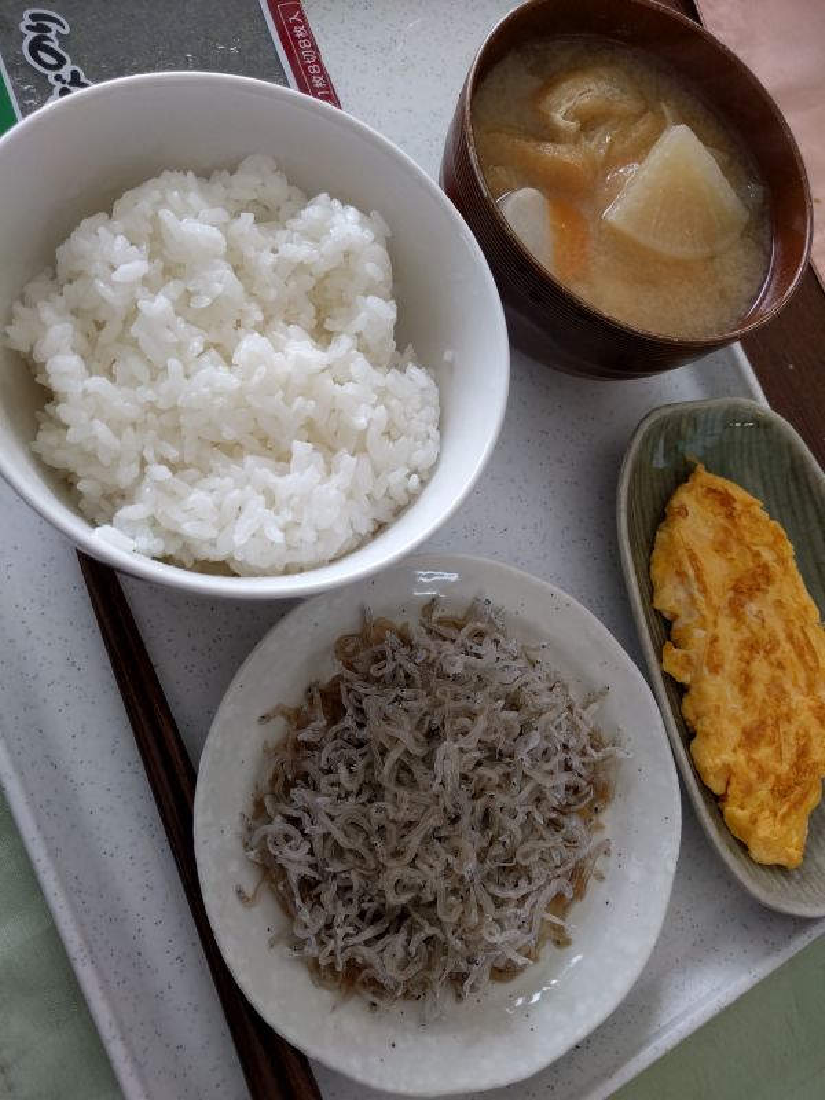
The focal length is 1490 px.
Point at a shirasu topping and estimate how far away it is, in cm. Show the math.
Position in the image: (432, 807)
Endpoints: (366, 994), (498, 615)
Span in the image = √((498 - 366)² + (994 - 615)²) = 401 px
Real span ≈ 10.8 cm
Distance = focal length × real span / span in the image = 1490 × 10.8 / 401 = 40.1 cm
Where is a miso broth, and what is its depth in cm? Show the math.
Position in the image: (624, 184)
Endpoints: (503, 58), (745, 311)
Span in the image = √((745 - 503)² + (311 - 58)²) = 350 px
Real span ≈ 10.3 cm
Distance = focal length × real span / span in the image = 1490 × 10.3 / 350 = 43.8 cm
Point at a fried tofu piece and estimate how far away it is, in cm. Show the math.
Position in the image: (538, 161)
Endpoints: (476, 142), (594, 178)
Span in the image = √((594 - 476)² + (178 - 142)²) = 123 px
Real span ≈ 3.6 cm
Distance = focal length × real span / span in the image = 1490 × 3.6 / 123 = 43.6 cm
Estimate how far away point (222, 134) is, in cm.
37.9
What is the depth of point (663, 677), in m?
0.438
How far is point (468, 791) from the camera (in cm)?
40.4
